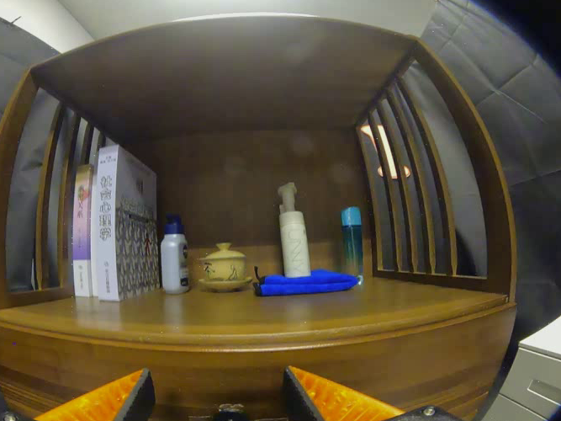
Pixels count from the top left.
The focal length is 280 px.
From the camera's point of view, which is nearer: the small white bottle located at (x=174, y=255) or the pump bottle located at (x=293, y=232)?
The small white bottle
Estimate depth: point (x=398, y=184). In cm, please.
44.3cm
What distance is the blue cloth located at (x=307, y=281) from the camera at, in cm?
35.0cm
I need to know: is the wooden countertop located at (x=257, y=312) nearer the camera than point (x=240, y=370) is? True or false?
False
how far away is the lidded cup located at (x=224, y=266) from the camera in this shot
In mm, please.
386mm
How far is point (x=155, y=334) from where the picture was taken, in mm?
158mm
